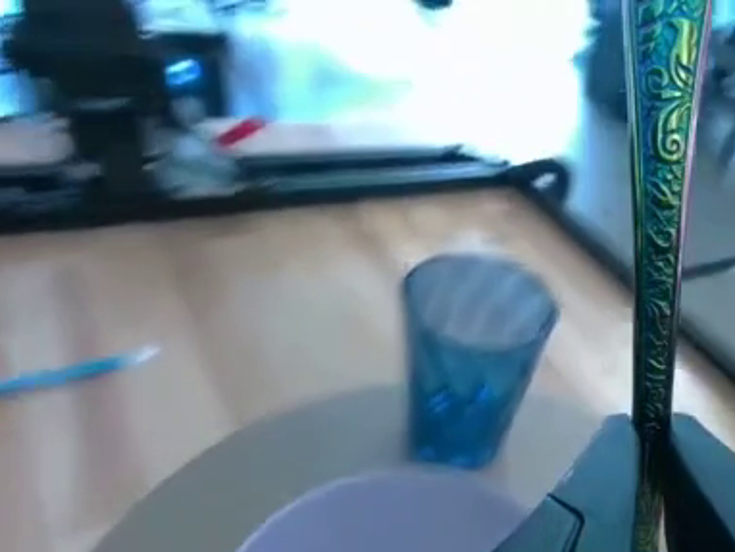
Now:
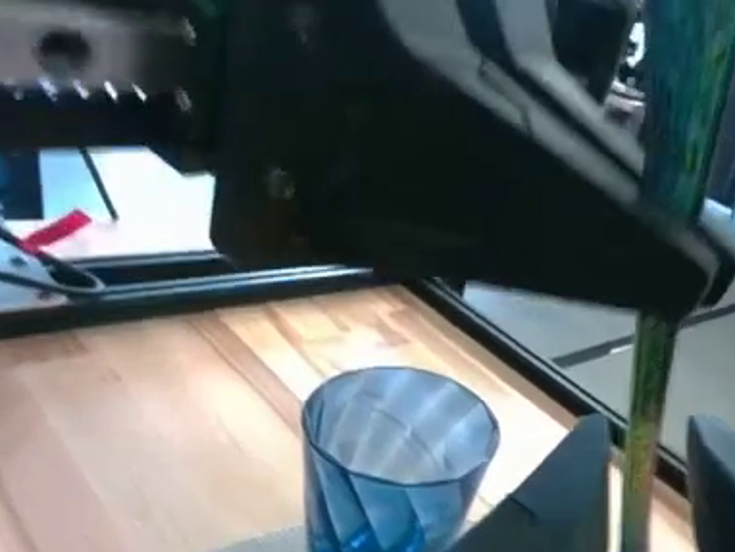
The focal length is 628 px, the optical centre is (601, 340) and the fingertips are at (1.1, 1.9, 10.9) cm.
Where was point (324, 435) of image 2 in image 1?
[421, 305]
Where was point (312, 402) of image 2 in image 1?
[410, 279]
